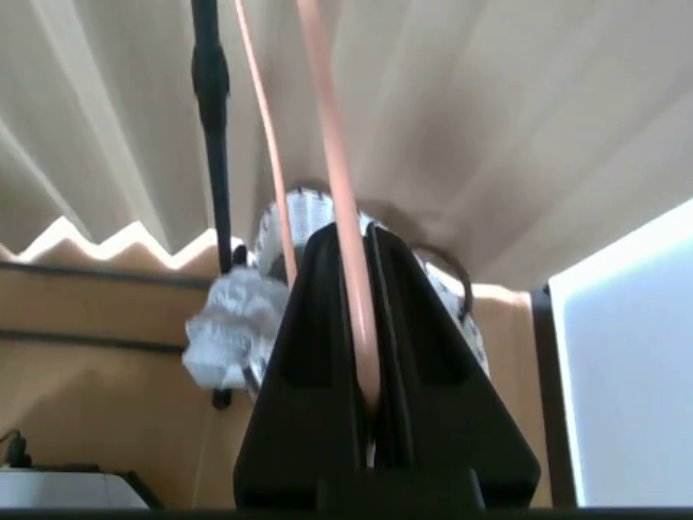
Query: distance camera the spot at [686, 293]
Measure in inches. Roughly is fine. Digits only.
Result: 35
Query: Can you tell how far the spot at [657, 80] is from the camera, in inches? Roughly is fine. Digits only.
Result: 25
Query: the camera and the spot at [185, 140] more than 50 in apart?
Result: Nope.
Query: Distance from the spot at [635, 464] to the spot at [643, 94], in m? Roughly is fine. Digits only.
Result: 0.71
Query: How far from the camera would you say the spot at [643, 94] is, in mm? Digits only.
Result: 650
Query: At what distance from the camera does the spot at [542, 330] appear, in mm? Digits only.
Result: 1266
